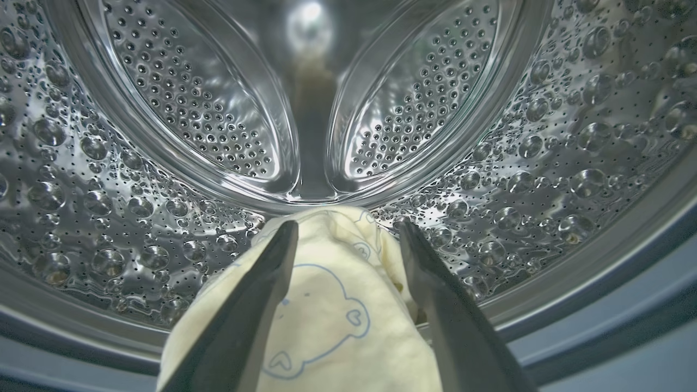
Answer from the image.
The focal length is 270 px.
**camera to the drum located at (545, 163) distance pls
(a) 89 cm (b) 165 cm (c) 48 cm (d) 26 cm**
d

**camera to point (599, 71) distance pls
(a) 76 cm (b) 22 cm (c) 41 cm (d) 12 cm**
b

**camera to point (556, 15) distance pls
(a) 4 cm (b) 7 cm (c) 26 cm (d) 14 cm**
c

